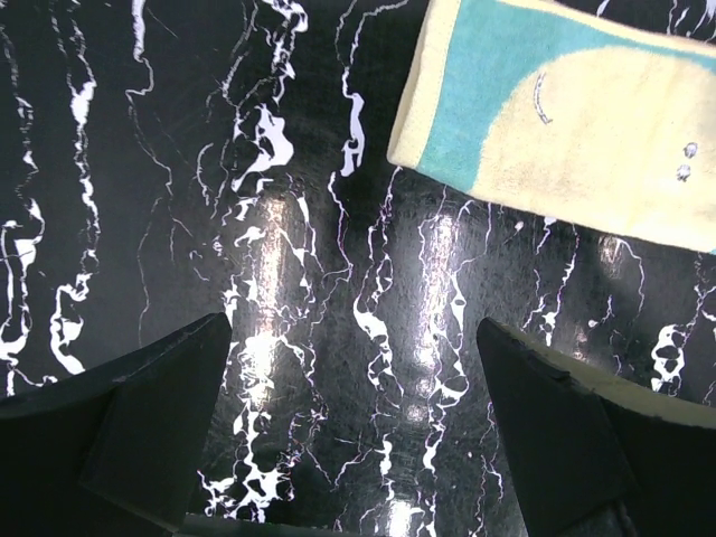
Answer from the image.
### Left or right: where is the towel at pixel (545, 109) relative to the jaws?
Right

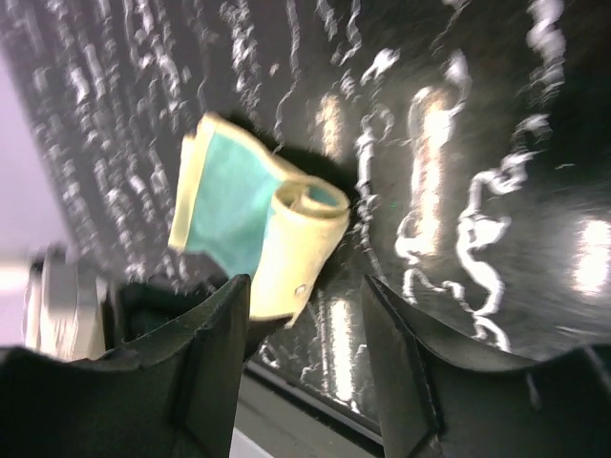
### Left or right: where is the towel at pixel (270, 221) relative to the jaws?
Left

